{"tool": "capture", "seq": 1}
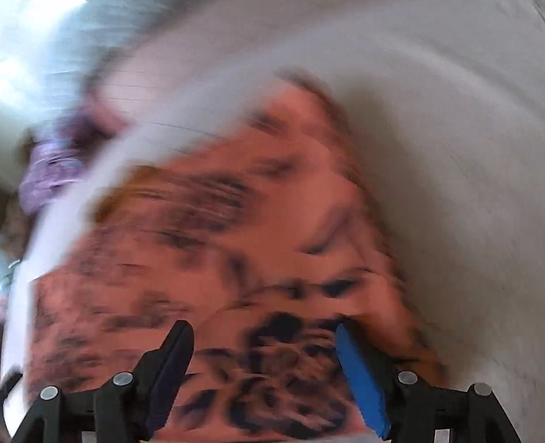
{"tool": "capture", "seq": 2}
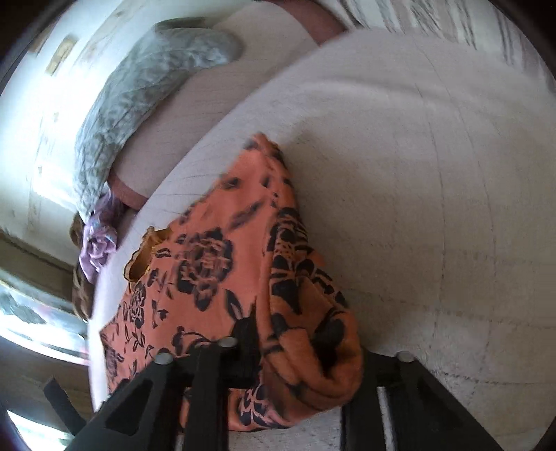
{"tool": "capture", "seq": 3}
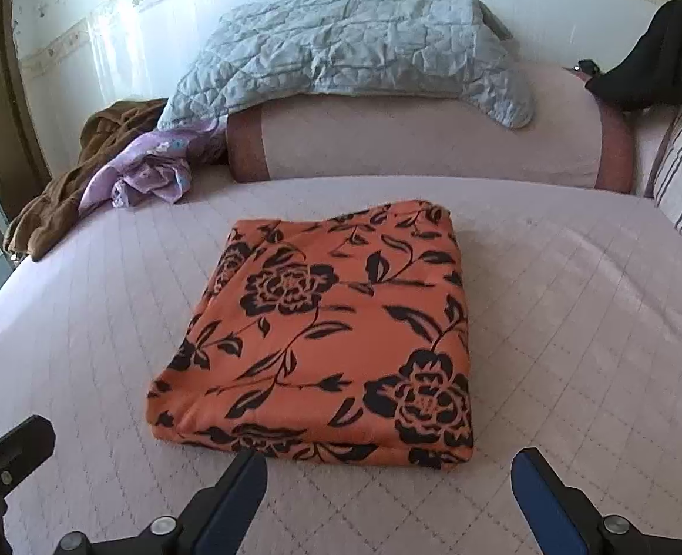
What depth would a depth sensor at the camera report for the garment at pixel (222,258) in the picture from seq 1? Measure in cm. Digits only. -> 17.1
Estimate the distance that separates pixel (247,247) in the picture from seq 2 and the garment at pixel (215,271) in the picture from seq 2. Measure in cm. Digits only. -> 4.0
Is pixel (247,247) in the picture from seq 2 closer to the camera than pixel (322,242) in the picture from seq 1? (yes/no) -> no
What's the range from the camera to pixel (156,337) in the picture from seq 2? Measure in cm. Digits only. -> 19.7
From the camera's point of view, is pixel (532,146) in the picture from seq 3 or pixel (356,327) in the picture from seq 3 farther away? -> pixel (532,146) in the picture from seq 3
